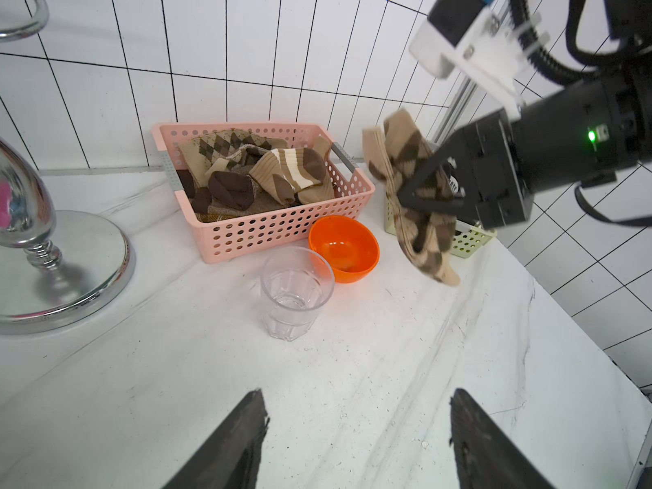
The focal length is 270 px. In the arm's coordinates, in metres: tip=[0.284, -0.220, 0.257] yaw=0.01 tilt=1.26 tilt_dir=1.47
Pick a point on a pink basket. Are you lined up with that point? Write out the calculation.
Pink basket: at (264, 237)
Going straight down, the gripper lands at: (262, 483)
Gap right in the image ~ -0.055 m
Gap up in the image ~ 0.262 m
Image right, in the arm's axes = (cos(yaw), sin(yaw)) = (cos(0.01), sin(0.01)) = (1.000, 0.010)
Image up, in the arm's axes = (-sin(yaw), cos(yaw)) = (-0.010, 1.000)
Move = gap right * image right + gap up * image up = -0.055 * (1.000, 0.010) + 0.262 * (-0.010, 1.000) = (-0.058, 0.261) m
New position = tip + move = (0.284, -0.220) + (-0.058, 0.261) = (0.226, 0.041) m
Distance to move = sqrt((-0.058)**2 + 0.261**2) = 0.267 m
Lined up (within 0.02 m)? 0.267 >= 0.02, so no
